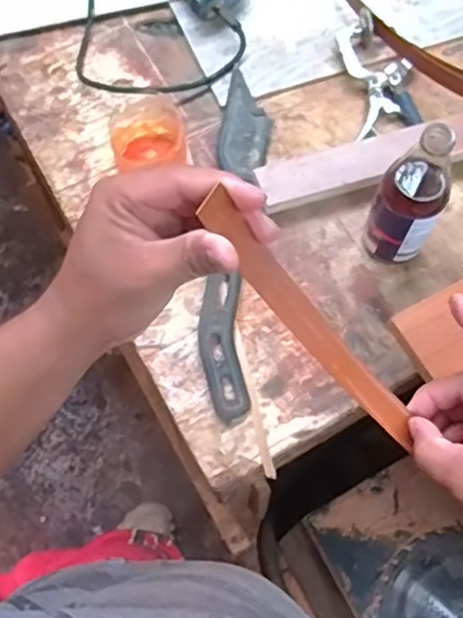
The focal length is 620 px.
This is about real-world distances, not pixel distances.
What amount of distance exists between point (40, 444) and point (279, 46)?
3.337 feet

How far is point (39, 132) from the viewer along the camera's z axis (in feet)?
2.299

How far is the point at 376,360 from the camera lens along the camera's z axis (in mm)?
592

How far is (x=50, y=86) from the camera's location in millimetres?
726

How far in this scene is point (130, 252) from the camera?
317mm

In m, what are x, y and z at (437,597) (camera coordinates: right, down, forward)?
(0.265, 0.371, 0.777)

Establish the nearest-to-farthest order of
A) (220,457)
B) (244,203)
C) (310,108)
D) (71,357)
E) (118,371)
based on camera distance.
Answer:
(244,203) < (71,357) < (220,457) < (310,108) < (118,371)

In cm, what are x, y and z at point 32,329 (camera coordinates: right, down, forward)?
(-10.7, 1.1, 33.8)

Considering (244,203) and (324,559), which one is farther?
(324,559)

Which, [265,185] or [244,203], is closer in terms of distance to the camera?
[244,203]

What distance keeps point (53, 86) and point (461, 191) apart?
474mm

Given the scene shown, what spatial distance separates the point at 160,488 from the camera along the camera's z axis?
1.370m

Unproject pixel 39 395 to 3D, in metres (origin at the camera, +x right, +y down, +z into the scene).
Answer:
(-0.106, 0.048, 0.346)

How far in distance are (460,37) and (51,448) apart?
44.61 inches

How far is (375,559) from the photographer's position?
2.611 ft

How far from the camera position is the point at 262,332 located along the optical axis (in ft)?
1.976

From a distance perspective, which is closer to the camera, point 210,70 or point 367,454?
point 210,70

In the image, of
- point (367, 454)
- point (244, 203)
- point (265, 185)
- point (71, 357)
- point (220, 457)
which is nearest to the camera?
point (244, 203)

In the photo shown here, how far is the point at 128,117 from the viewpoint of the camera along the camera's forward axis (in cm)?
66.7

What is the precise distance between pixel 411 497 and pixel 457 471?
516 mm

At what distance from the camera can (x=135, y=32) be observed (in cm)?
76.0

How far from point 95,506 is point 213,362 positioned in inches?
36.20

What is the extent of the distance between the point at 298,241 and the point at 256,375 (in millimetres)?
152
